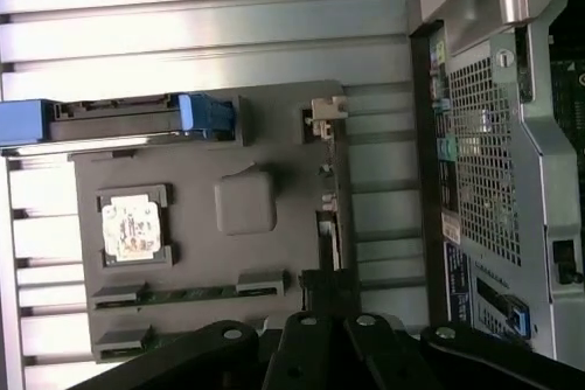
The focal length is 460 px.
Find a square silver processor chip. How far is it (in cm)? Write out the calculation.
Location: (131, 221)
Opposite edges: (129, 197), (134, 261)
Span in pixels = √((134 − 129)² + (261 − 197)²) = 64 px
True span ≈ 4.9 cm
Depth = focal length × true span / span in pixels = 460 × 4.9 / 64 = 35.2 cm
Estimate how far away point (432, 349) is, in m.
0.096
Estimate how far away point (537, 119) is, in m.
0.220
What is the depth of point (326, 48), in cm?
37.4
